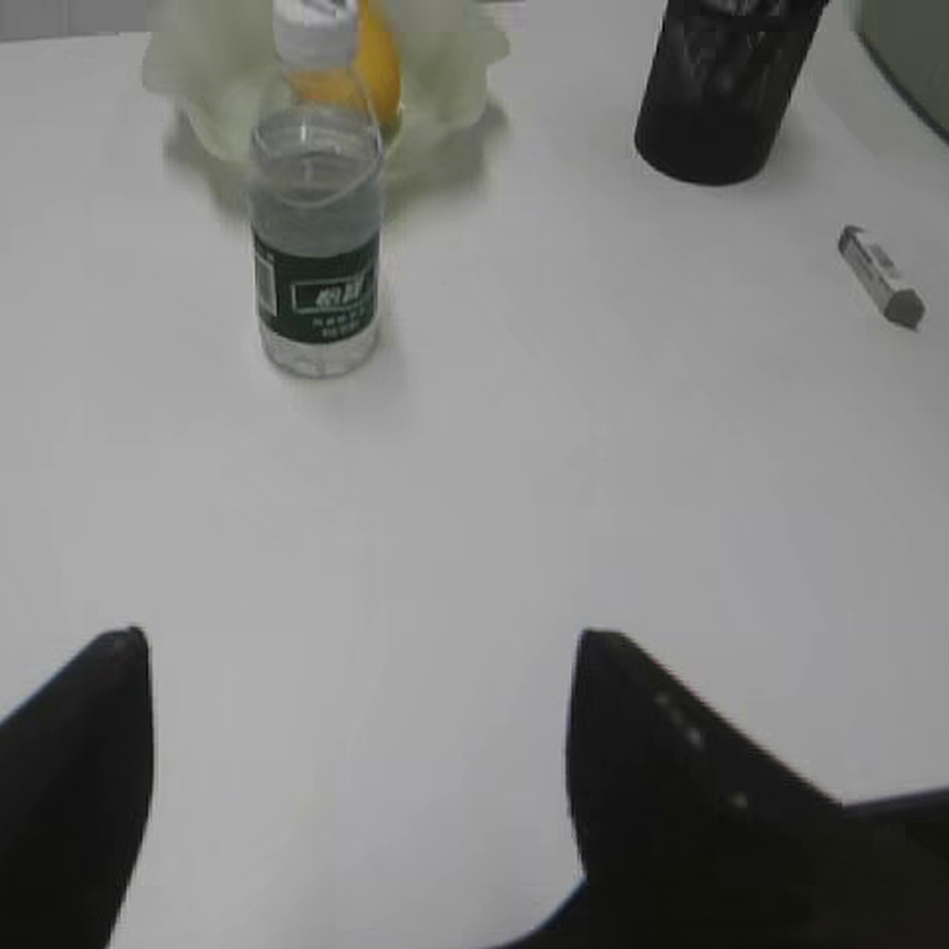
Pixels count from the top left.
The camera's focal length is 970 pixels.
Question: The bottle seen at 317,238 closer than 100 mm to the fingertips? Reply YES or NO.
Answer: NO.

